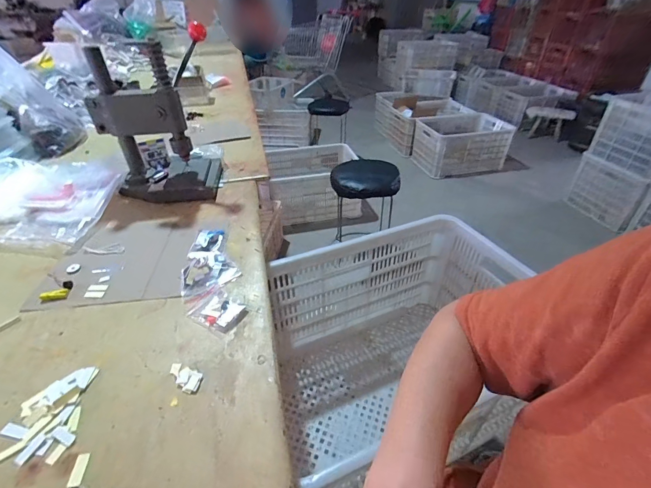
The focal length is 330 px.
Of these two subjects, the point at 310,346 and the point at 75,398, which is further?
the point at 310,346

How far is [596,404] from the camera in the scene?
241 mm

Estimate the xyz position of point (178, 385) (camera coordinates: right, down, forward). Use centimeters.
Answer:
(-17.3, 16.7, 38.9)

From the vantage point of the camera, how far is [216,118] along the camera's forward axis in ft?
4.14

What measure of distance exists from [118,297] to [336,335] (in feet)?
1.91

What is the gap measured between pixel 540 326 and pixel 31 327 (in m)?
0.62

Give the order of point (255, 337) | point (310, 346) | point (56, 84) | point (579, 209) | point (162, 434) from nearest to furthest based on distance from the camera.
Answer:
point (162, 434) → point (255, 337) → point (310, 346) → point (56, 84) → point (579, 209)

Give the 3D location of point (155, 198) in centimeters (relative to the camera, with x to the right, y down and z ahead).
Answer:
(-37.8, -10.2, 73.6)

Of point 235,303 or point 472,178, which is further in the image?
point 472,178

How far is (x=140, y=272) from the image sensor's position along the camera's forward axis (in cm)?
55.1

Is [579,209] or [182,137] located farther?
[579,209]

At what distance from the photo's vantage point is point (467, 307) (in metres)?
0.36

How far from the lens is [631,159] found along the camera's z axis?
1.83 meters

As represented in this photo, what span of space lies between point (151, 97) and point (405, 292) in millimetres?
793

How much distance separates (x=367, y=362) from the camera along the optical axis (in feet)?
2.87

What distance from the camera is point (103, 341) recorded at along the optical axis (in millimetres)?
445

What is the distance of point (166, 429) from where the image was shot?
1.157 ft

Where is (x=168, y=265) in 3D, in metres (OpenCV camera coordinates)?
(-0.269, 0.037, 0.564)

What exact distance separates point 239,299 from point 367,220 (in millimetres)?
1625

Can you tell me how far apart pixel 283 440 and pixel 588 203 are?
2.45 metres

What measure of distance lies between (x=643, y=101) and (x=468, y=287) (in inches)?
74.93

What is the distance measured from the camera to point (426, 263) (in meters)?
0.94

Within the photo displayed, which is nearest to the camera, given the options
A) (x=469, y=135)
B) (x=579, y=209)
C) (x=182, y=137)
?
(x=182, y=137)
